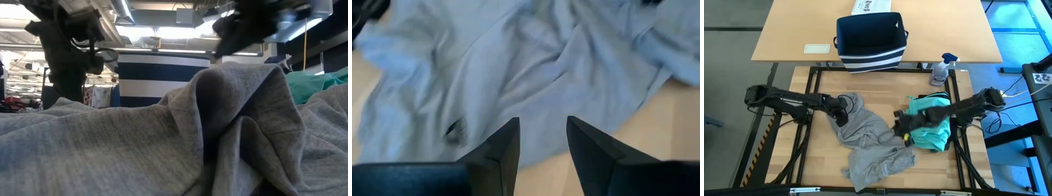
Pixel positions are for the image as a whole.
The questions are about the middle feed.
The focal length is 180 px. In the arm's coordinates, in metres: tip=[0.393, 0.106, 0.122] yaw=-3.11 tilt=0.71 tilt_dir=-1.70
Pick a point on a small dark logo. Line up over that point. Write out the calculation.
Small dark logo: pixel (454, 128)
Going straight down, the gripper lands at: (520, 145)
Gap right in the picture ≈ -0.084 m
Gap up in the picture ≈ 0.020 m
Picture right, in the arm's axes = (cos(yaw), sin(yaw)) = (cos(-3.11), sin(-3.11)) = (-1.000, -0.032)
Picture up, in the arm's axes = (-sin(yaw), cos(yaw)) = (0.032, -1.000)
Move = gap right × picture right + gap up × picture up = -0.084 × (-1.000, -0.032) + 0.020 × (0.032, -1.000) = (0.085, -0.017) m
Goal = tip + move = (0.393, 0.106) + (0.085, -0.017) = (0.478, 0.089) m
Distance to move = √(0.085² + (-0.017)²) = 0.087 m
Lined up to begin with (within 0.02 m)? 0.087 ≥ 0.02, so no
